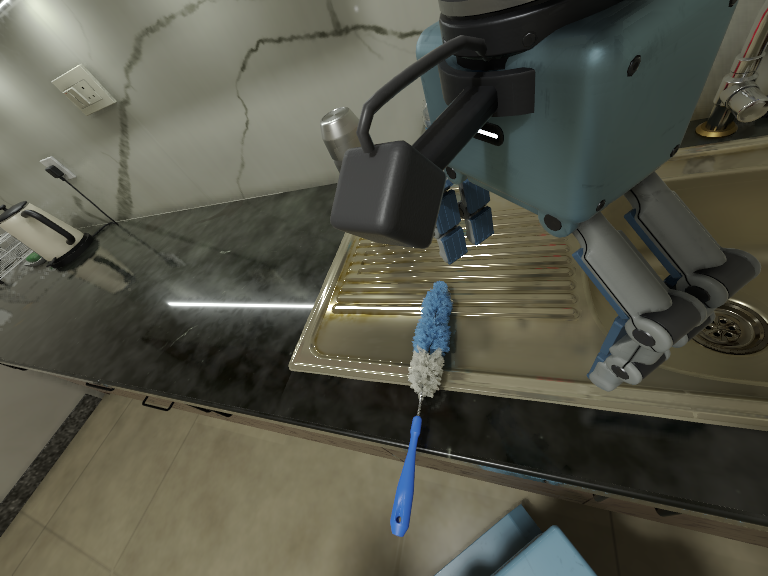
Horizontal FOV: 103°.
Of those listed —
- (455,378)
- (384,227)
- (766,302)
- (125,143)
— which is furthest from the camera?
(125,143)

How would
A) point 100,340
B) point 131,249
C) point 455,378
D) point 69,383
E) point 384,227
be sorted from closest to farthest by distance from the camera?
point 384,227 < point 455,378 < point 100,340 < point 131,249 < point 69,383

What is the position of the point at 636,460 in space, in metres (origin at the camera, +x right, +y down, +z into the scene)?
(0.254, 0.174, 0.309)

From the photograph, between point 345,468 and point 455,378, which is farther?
point 345,468

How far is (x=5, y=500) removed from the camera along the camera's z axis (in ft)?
5.236

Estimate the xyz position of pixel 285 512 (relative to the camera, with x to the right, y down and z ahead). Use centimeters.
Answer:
(-38.3, 87.2, 119.2)

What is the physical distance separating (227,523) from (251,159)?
139.1 centimetres

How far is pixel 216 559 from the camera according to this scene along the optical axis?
3.851 feet

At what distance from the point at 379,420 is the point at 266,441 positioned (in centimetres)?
123.0

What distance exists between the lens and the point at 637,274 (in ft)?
0.363

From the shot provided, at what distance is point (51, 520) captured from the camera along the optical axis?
1.537m

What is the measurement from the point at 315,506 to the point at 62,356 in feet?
3.107

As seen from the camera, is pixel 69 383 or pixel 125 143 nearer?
pixel 125 143

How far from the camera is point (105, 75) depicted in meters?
0.768

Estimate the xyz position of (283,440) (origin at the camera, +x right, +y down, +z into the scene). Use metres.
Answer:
(-0.451, 0.684, 1.377)

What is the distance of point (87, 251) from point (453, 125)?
165.4 centimetres

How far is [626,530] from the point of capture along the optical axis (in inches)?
33.97

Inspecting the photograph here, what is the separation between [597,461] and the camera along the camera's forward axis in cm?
31.9

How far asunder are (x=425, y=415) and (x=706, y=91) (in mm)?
715

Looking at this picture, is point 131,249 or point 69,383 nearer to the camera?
point 131,249

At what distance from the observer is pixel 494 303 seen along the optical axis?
18.72 inches

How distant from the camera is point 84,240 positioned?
1.248m

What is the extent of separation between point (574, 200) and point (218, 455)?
177.9 cm
